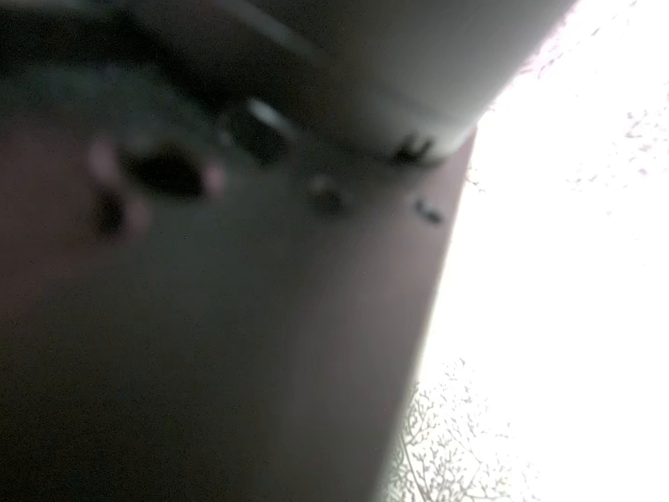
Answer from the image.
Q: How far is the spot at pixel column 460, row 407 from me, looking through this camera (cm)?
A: Estimated at 9.5 cm.
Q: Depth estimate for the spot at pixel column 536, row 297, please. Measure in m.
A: Roughly 0.098 m from the viewpoint.
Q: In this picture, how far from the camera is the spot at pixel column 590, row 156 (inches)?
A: It's roughly 4.1 in from the lens.
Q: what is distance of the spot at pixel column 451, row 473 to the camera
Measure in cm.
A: That's 9.0 cm.
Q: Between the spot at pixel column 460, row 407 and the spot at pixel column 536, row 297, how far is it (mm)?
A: Just about 36 mm.
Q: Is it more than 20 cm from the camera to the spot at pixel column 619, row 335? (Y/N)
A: N
